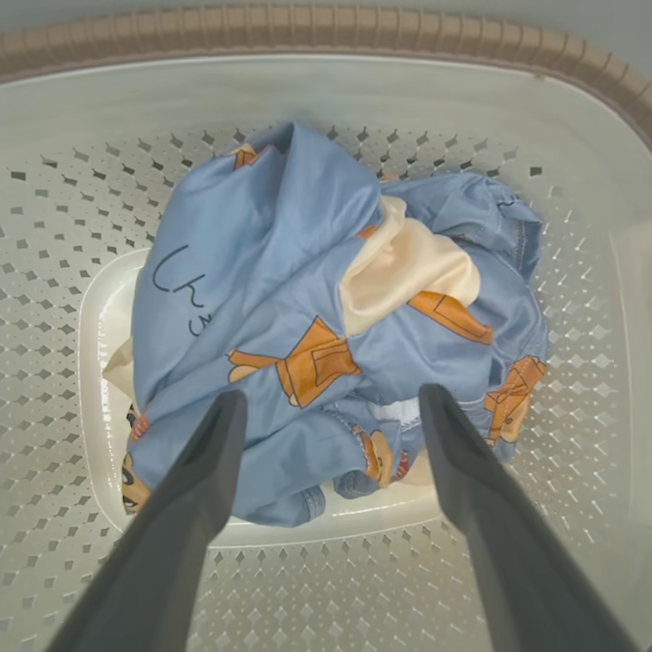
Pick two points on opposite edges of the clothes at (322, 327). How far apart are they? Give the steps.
Physical span ≈ 18.2 cm
Endpoints: (132, 310), (548, 348)
Span in pixels = √((548 - 132)² + (348 - 310)²) = 418 px
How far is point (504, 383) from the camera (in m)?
0.216
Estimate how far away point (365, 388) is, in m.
0.163
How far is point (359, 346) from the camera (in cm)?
14.9
